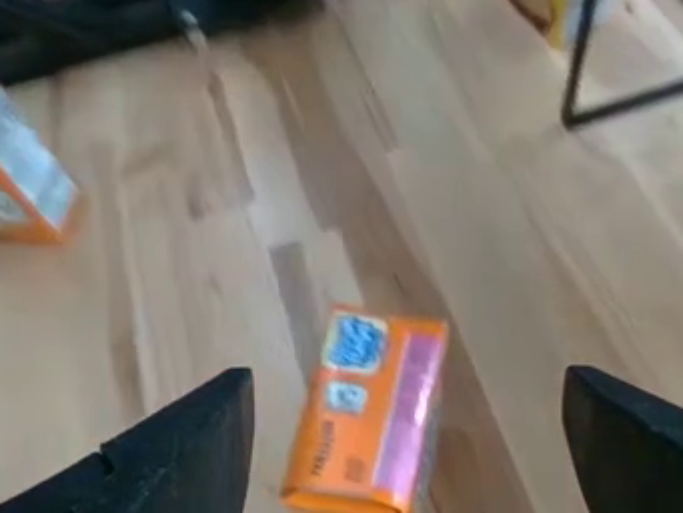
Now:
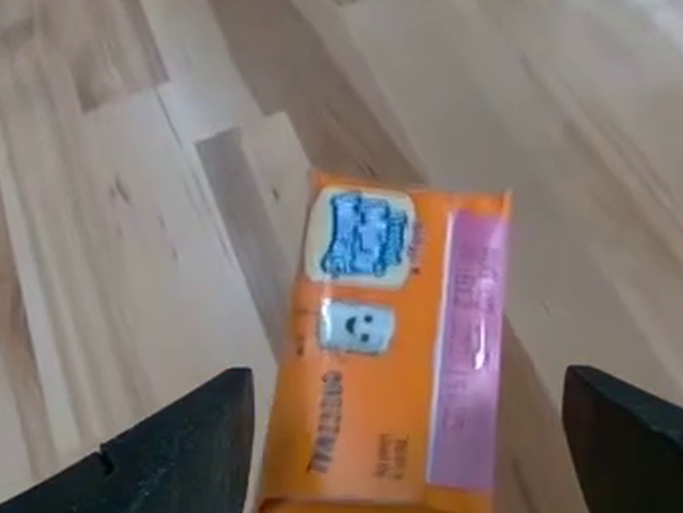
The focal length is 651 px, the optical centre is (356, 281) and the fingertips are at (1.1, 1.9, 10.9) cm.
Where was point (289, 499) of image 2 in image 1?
[300, 489]
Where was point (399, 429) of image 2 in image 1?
[360, 455]
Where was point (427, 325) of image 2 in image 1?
[385, 399]
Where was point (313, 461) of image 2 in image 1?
[314, 469]
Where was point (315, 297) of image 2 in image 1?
[324, 376]
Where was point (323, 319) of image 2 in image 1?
[327, 390]
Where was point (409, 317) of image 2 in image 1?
[375, 393]
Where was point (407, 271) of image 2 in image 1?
[378, 366]
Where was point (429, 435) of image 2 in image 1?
[377, 460]
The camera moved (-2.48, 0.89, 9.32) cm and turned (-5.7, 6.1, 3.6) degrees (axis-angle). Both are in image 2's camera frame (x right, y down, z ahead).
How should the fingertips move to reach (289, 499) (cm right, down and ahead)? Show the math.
Match in image 1: (300, 489)
Lens distortion: small
Without the rotation = (300, 489) rotated by (5.7, -6.1, -3.6) degrees = (243, 427)
Shift in y = 427 - 499 = -72 px
Pixels from centre = 427 - 281 = 146 px
Depth = (focal length * move down - pixels from centre * move ahead) / shift = (651 * 0.89 - 146 * 9.32) / (-72) = (579.39 - 1360.72) / (-72) = -781.33 / (-72) = 10.9 cm
Right of the camera = (x - centre x) * depth / focal length = (289 - 356) * 10.9 / 651 = -1.1 cm
Down from the camera = (y - centre y) * depth / focal length = (499 - 281) * 10.9 / 651 = 3.7 cm
From the fingertips = (right, down, depth) - fingertips = (-1.1, 3.7, 10.9) - (1.1, 1.9, 10.9) = (-2.2, 1.8, 0.0) cm
Between the fingers? maybe
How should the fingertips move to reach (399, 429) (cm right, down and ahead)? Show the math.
Match in image 1: (360, 455)
Lens distortion: small
Without the rotation = (360, 455) rotated by (5.7, -6.1, -3.6) degrees = (300, 389)
Shift in x = 300 - 399 = -99 px
Pixels from centre = 300 - 356 = -56 px
Depth = (focal length * move right - pixels from centre * move ahead) / shift = (651 * (-2.48) - (-56) * 9.32) / (-99) = (-1614.48 - (-521.92)) / (-99) = -1092.56 / (-99) = 11.0 cm
Right of the camera = (x - centre x) * depth / focal length = (399 - 356) * 11.0 / 651 = 0.7 cm
Down from the camera = (y - centre y) * depth / focal length = (429 - 281) * 11.0 / 651 = 2.5 cm
From the fingertips = (right, down, depth) - fingertips = (0.7, 2.5, 11.0) - (1.1, 1.9, 10.9) = (-0.4, 0.6, 0.1) cm
Between the fingers? yes
